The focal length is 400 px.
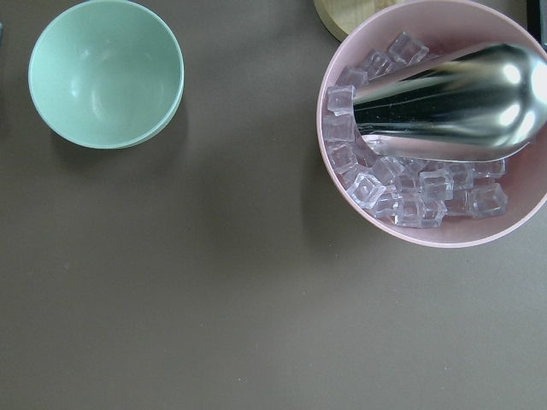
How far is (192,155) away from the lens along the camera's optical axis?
0.396 metres

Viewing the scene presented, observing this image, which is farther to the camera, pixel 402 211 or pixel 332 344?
pixel 332 344

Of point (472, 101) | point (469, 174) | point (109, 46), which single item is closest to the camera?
point (472, 101)

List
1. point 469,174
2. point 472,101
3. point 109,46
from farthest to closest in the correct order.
1. point 109,46
2. point 469,174
3. point 472,101

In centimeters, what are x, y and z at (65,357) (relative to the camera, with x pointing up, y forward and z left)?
(-14.8, 37.8, 20.1)

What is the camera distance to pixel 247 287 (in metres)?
0.387

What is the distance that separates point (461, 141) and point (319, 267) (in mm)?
172

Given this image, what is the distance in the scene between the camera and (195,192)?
0.393 m

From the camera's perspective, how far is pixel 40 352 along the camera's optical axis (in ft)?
1.240

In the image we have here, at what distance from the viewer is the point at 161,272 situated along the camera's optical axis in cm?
38.6

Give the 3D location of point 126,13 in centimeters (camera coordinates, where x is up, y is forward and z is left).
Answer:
(17.1, 35.4, 13.2)

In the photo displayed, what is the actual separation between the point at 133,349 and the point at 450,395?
12.20 inches

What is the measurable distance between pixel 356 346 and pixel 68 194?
31.9 cm

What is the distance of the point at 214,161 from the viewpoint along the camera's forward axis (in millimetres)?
395

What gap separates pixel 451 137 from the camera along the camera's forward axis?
303 millimetres

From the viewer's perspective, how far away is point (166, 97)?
1.261ft

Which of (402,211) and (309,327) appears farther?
(309,327)

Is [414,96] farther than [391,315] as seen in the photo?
No

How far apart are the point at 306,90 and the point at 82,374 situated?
354 millimetres

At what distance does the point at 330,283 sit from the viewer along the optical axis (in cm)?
38.9

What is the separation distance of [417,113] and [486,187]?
95 mm

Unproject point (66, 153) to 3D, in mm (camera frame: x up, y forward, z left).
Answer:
(50, 393, 207)

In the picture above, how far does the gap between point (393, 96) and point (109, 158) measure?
273 millimetres
